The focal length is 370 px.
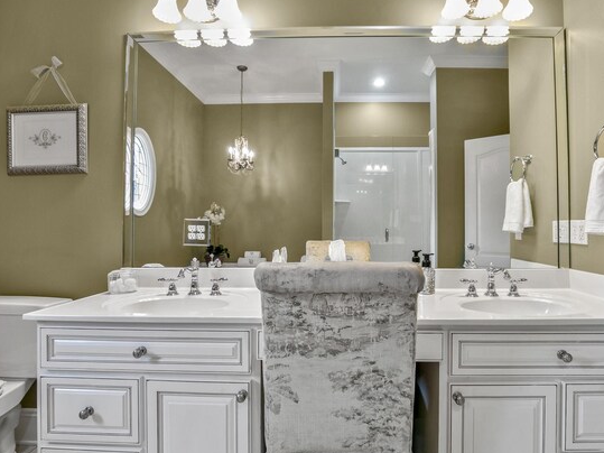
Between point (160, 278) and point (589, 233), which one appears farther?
point (160, 278)

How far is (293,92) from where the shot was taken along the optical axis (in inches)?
74.0

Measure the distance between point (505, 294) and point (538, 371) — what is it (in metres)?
0.55

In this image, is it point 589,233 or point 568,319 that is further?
point 589,233

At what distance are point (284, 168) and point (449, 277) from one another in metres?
1.00

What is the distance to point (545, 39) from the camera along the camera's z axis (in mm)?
1823

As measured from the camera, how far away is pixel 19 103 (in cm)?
201

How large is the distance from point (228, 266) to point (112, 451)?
2.94 ft

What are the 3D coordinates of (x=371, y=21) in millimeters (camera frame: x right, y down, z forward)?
(357, -1047, 1881)

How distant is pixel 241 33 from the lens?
1888mm

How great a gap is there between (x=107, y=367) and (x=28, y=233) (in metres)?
1.12

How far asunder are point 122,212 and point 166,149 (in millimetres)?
405

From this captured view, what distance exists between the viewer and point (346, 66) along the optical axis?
6.09 ft

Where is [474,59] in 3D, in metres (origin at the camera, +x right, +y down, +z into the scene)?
(0.87, -0.83, 1.82)

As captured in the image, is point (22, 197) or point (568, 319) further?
point (22, 197)

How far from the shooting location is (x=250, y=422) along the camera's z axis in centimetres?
128

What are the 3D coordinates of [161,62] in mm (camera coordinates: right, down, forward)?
(-734, -862, 1955)

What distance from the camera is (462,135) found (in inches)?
71.6

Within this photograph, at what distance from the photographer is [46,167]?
1.96 meters

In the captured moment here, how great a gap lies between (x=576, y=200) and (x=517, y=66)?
2.36ft

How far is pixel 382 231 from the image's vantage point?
180 centimetres

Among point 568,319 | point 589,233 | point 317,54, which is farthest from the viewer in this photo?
point 317,54

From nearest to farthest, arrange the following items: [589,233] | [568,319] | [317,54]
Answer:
[568,319] < [589,233] < [317,54]
